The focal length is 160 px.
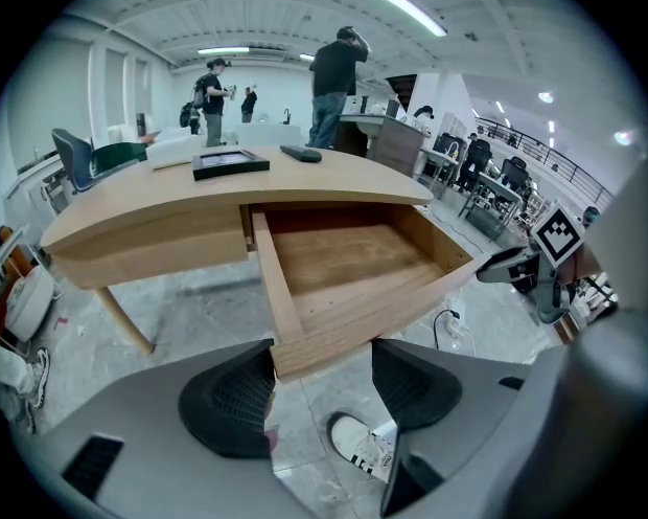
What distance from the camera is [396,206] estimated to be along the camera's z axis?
296 mm

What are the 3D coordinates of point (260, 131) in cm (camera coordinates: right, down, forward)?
(-71.6, -146.9, 144.8)

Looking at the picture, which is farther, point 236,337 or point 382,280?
point 236,337

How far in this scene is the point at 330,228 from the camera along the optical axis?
0.757 feet

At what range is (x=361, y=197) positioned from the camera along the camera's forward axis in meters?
0.217

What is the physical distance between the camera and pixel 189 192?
0.456 feet

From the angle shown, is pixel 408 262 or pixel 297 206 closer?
pixel 408 262

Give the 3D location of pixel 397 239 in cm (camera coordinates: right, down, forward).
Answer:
(12.7, -3.5, 25.7)

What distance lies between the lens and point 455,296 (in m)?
0.708

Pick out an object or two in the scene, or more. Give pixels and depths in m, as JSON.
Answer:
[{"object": "drawer", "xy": [346, 266], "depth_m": 0.181}, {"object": "black remote", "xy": [301, 153], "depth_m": 0.290}]

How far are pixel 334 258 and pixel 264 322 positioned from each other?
1.385 ft

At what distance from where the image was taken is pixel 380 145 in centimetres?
100.8

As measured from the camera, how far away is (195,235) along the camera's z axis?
18.6 centimetres

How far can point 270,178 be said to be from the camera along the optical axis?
19.3 centimetres

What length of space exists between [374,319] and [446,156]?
328.5cm

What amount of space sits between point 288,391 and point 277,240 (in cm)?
42.0

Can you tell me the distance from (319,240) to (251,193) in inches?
3.92

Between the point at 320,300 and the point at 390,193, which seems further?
the point at 390,193
